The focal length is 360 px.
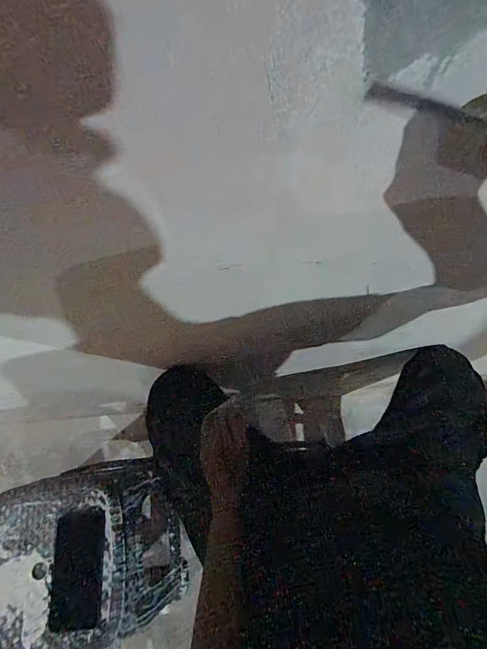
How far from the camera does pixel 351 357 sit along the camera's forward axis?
2.390ft

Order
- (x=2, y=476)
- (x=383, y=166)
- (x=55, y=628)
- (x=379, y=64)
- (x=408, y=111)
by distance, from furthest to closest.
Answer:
(x=2, y=476) > (x=55, y=628) > (x=383, y=166) > (x=408, y=111) > (x=379, y=64)

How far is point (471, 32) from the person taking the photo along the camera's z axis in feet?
0.670

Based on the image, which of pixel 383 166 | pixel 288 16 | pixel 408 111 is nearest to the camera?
pixel 288 16

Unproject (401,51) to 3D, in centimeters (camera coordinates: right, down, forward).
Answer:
(9.1, -15.8, 21.1)

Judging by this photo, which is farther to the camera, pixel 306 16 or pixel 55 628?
pixel 55 628

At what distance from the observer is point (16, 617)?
0.582 m

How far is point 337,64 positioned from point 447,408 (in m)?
0.630

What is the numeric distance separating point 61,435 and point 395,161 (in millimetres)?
1289

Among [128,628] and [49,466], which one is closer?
[128,628]

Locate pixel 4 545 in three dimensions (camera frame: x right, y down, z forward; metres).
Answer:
(-0.412, 0.380, 0.626)

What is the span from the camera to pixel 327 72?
21.8 cm

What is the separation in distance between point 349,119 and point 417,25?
60 millimetres

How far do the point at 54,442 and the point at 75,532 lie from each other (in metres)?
0.658

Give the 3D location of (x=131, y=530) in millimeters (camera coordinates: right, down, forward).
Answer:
(-208, 382, 677)

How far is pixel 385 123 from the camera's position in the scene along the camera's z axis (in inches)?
10.06

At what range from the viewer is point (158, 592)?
29.49 inches

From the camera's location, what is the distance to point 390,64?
8.53 inches

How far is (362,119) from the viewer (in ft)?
0.824

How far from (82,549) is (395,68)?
0.769m

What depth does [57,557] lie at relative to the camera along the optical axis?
62.0 cm

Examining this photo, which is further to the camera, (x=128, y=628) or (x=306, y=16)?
(x=128, y=628)

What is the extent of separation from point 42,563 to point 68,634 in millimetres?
113
